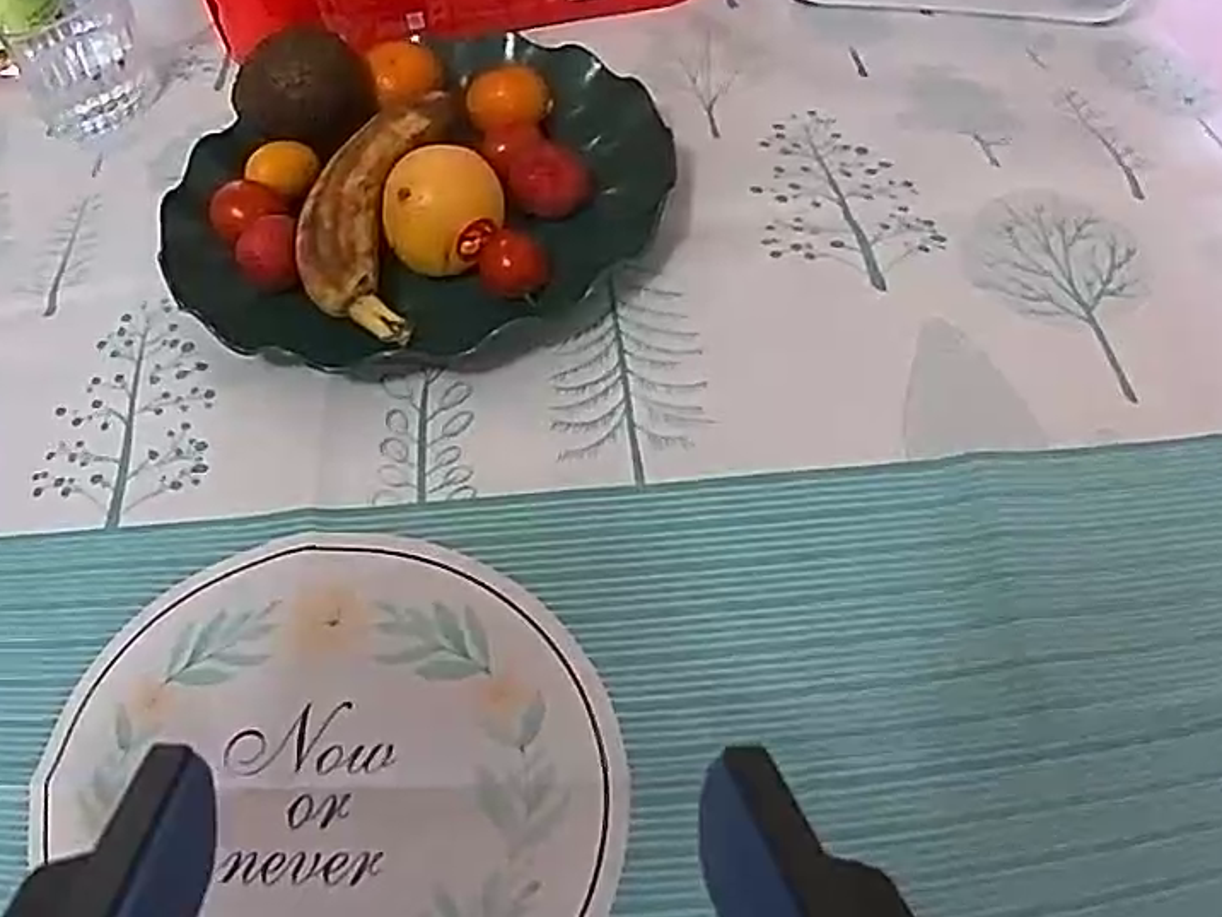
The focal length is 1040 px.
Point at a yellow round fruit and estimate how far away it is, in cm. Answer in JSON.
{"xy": [437, 193], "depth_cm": 41.2}
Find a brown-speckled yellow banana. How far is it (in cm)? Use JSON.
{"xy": [333, 246], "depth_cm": 42.3}
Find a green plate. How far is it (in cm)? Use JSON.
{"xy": [608, 116], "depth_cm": 47.7}
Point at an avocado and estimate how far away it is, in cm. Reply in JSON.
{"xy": [304, 86], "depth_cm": 47.3}
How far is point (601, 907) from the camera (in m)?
0.290
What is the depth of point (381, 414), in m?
0.413
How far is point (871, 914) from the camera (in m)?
0.084
